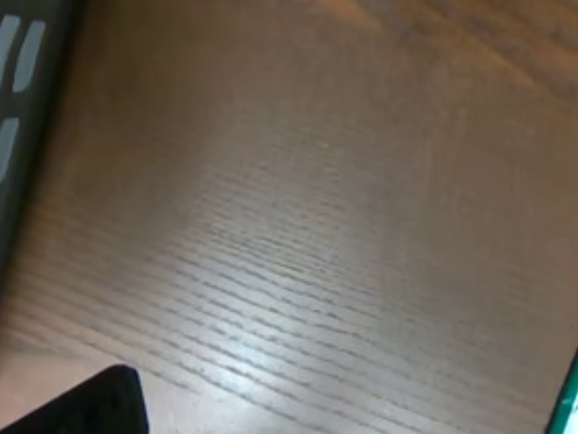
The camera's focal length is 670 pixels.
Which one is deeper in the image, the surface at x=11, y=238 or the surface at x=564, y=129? The surface at x=11, y=238
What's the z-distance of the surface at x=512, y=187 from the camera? 0.286 metres
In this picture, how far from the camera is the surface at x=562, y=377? 0.297 metres
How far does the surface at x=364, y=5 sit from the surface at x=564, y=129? 0.103 metres
